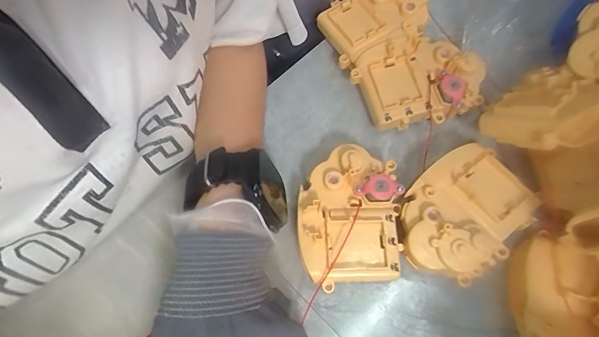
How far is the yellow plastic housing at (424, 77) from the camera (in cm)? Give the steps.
Edge pixels: (349, 77), (485, 77)
Actual size: about 11.1 cm
Apparent size = 485 - 349 = 136 px
Focal length: about 390 px
Distance from the camera = focal length * actual size / apparent size = 390 * 11.1 / 136 = 31.8 cm
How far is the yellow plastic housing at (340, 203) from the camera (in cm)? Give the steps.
Edge pixels: (350, 143), (350, 281)
Actual size: about 9.9 cm
Apparent size = 281 - 143 = 138 px
Distance from the camera = focal length * actual size / apparent size = 390 * 9.9 / 138 = 28.0 cm
